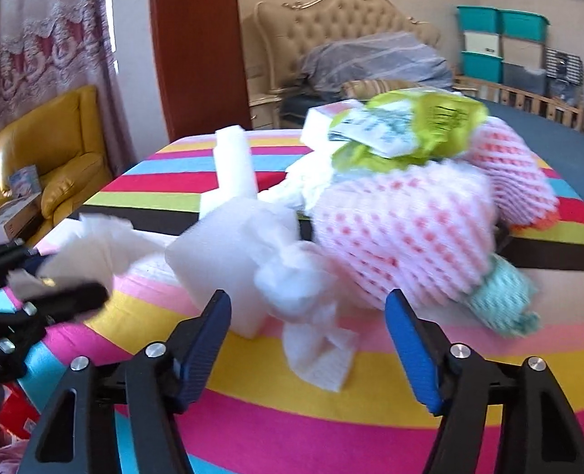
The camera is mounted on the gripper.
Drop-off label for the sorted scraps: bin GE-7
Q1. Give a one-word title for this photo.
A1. Packaging

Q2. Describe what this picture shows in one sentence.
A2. A pile of packaging scraps, including pink netting, white pieces and a shiny green wrapper, sits on a colorful striped surface in a furnished room, with dark gripper parts in the foreground.

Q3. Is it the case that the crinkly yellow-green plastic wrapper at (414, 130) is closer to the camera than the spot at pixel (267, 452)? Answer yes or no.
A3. no

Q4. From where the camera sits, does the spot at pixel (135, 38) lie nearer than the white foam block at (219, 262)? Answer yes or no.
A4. no

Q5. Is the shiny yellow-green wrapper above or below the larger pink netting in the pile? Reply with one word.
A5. Above

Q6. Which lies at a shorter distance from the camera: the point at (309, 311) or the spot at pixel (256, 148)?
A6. the point at (309, 311)

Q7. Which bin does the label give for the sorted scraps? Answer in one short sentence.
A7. The sorted scraps go in bin GE-7.

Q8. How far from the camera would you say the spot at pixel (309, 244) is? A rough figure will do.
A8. roughly 132mm

